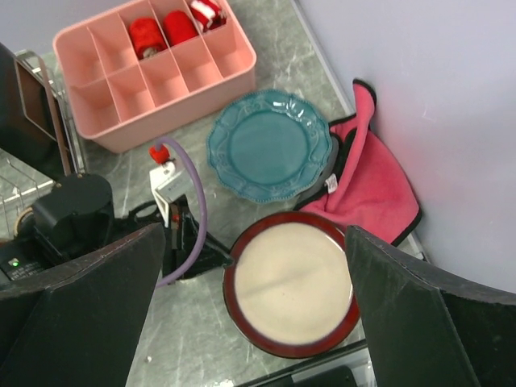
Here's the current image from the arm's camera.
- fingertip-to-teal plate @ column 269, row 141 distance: 40.7 centimetres
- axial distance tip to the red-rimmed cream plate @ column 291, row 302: 9.4 centimetres
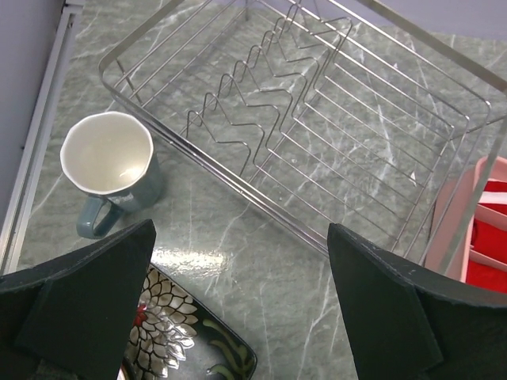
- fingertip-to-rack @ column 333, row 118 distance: 36.3 centimetres
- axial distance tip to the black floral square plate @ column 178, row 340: 0.6 centimetres
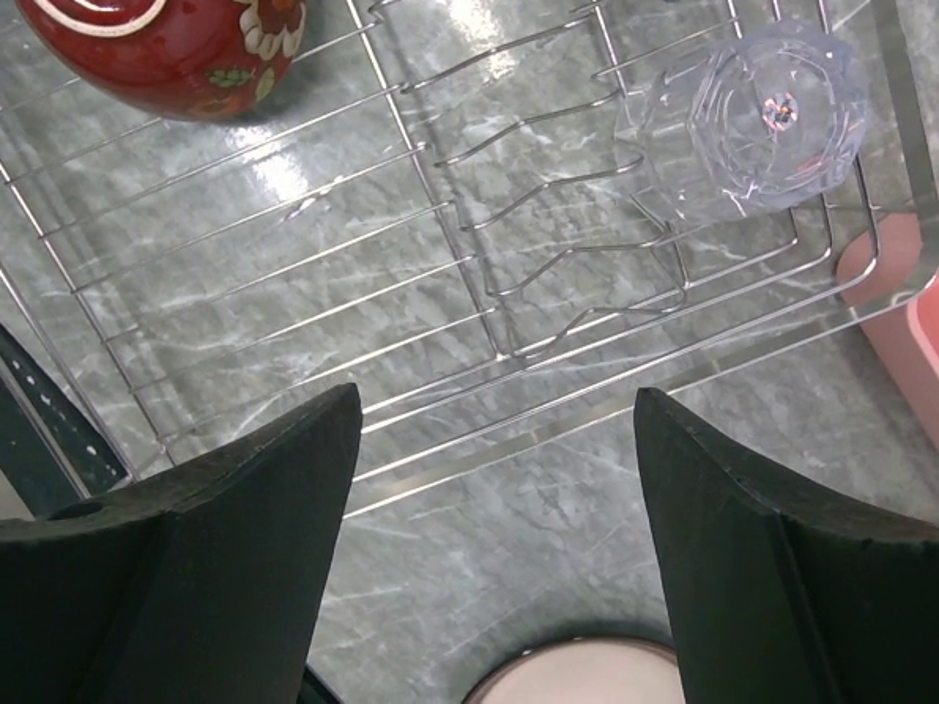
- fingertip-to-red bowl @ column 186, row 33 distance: 19.8 centimetres
